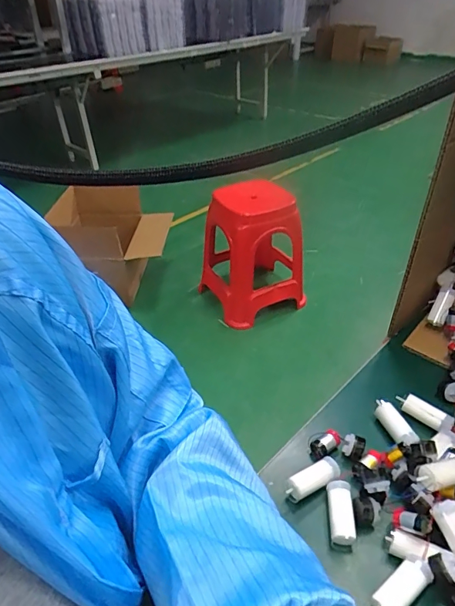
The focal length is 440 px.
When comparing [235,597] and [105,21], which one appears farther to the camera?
[105,21]

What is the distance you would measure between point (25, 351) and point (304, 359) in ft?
4.559

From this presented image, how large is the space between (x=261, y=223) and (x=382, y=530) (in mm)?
1190

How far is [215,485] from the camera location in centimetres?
29.3

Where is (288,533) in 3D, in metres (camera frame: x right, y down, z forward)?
(0.038, 0.144, 0.273)

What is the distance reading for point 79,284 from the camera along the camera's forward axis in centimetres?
26.9

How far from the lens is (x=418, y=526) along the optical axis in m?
0.339

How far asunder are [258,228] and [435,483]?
120.6 cm

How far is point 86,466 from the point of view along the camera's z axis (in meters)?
0.257

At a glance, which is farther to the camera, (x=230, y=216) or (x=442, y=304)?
(x=230, y=216)

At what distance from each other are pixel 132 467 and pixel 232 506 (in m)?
0.078

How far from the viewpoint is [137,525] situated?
290 millimetres

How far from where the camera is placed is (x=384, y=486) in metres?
0.362

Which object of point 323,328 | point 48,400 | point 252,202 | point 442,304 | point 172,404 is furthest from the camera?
point 323,328

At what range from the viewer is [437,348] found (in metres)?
0.533

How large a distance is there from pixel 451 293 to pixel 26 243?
0.504 m

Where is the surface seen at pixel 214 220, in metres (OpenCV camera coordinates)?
(-0.051, -0.312, 1.642)

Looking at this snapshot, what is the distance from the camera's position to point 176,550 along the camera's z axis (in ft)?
0.797

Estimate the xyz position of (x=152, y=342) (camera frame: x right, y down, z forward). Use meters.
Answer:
(-0.062, 0.033, 0.358)

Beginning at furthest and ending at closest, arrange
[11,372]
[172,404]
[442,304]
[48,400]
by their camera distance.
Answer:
[442,304] → [172,404] → [48,400] → [11,372]

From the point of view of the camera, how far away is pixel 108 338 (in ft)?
0.920

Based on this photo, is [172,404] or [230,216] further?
[230,216]

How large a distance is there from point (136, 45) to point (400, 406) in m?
2.649
